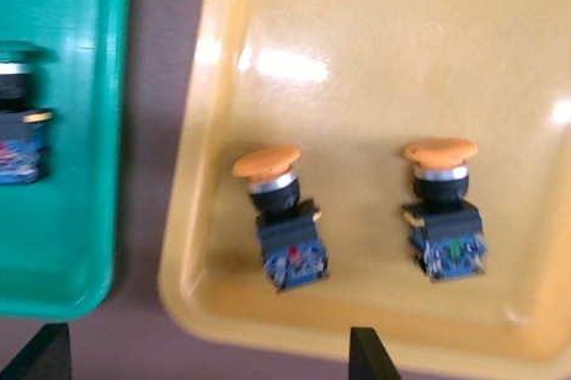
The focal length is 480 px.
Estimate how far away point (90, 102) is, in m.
0.280
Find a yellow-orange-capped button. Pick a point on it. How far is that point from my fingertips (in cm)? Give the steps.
Where the fingertips would meet: pixel (214, 339), depth ≈ 16.4 cm
Yellow-orange-capped button: pixel (265, 164), depth ≈ 26.3 cm
Ahead = object depth - fingertip depth = 26.3 - 16.4 = 9.9 cm
Right of the fingertips ≈ 2.2 cm
Down from the fingertips ≈ -6.1 cm
Total distance = sqrt(ahead^2 + right^2 + down^2) = sqrt(9.9^2 + 2.2^2 + (-6.1)^2) = 11.8 cm
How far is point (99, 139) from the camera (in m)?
0.268
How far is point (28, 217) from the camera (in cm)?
28.8
